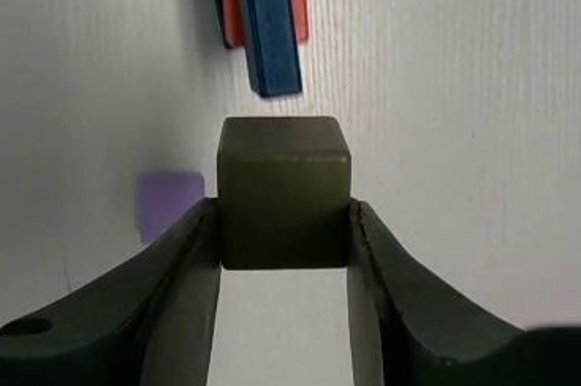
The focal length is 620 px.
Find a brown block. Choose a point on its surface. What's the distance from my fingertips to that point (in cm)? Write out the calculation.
Where the fingertips would meet: pixel (286, 216), depth ≈ 14.9 cm
Brown block: pixel (284, 189), depth ≈ 13.7 cm
Ahead = object depth - fingertip depth = 13.7 - 14.9 = -1.2 cm
Right of the fingertips ≈ 0.0 cm
Down from the fingertips ≈ -0.7 cm
Straight-line distance = √(ahead² + right² + down²) = √((-1.2)² + 0.0² + (-0.7)²) = 1.4 cm
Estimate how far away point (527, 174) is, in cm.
33.7
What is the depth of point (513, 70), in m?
0.323
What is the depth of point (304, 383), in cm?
33.4
